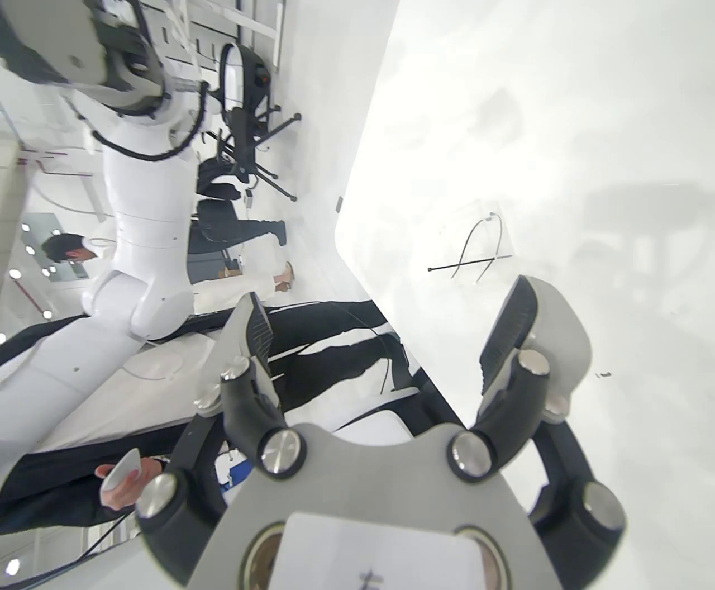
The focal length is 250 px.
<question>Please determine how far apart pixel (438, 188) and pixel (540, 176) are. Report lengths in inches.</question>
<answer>My estimate is 4.9in.</answer>
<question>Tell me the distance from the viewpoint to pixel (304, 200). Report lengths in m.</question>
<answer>It's about 2.165m away.</answer>
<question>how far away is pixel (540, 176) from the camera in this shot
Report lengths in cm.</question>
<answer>25.0cm.</answer>
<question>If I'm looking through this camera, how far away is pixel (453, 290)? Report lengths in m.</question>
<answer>Looks like 0.349m.</answer>
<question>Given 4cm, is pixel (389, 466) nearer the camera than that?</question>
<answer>No.</answer>
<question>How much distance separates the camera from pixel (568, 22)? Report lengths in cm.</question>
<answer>21.6cm from the camera.</answer>
